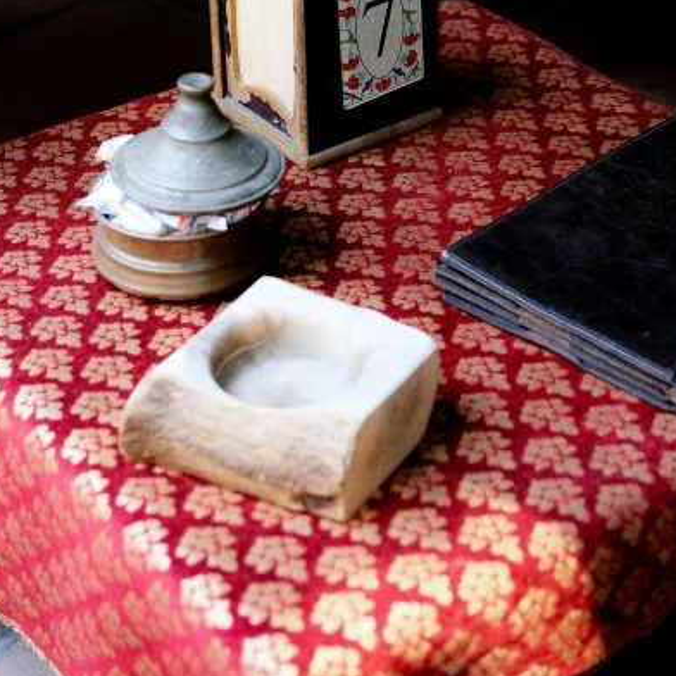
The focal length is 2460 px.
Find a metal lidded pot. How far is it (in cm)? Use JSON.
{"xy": [190, 190], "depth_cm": 130.6}
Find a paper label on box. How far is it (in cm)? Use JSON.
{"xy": [380, 23], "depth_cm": 147.8}
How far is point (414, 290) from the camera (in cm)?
135.6
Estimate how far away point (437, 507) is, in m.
1.192
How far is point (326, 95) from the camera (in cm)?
147.0
